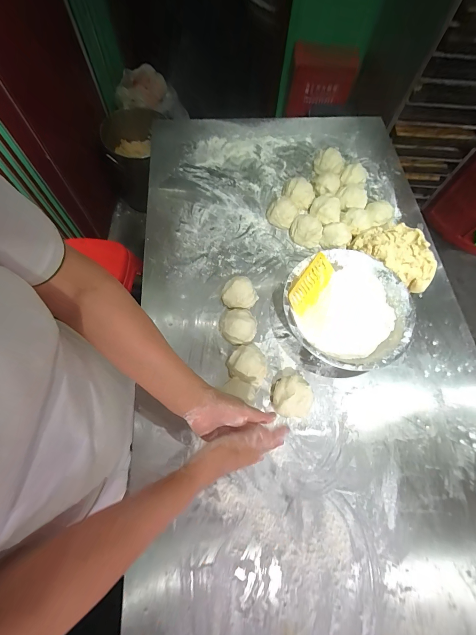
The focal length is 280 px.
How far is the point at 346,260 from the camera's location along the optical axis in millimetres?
667

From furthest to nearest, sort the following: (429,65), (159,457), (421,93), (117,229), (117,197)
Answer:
(117,229) > (117,197) > (421,93) > (429,65) > (159,457)

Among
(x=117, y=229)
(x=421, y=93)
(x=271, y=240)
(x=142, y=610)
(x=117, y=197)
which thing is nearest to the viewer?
(x=142, y=610)

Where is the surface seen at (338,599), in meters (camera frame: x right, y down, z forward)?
(0.174, 0.492, 0.480)

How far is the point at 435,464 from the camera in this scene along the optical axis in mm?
567

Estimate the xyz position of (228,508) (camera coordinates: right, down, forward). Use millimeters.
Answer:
(-19, 360, 519)

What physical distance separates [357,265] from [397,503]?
1.650 ft

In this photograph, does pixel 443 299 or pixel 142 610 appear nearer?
pixel 142 610

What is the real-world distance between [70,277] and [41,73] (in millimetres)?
1747

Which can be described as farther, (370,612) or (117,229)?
(117,229)

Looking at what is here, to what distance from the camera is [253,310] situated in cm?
67.5

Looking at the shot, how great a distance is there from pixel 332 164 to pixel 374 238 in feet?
1.039

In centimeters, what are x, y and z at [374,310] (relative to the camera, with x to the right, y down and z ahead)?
(34.1, -1.7, 68.7)

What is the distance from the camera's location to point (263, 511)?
20.47 inches

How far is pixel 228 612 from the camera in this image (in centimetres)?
46.8

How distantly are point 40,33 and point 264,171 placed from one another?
1.413 metres

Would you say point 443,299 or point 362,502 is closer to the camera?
point 362,502

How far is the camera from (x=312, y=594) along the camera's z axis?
0.482 meters

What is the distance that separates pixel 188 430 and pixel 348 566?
1.237 ft

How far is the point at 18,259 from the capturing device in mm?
263

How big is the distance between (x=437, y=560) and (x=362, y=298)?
53.0 centimetres

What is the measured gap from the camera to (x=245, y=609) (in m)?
0.469

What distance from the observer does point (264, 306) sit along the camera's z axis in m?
0.687
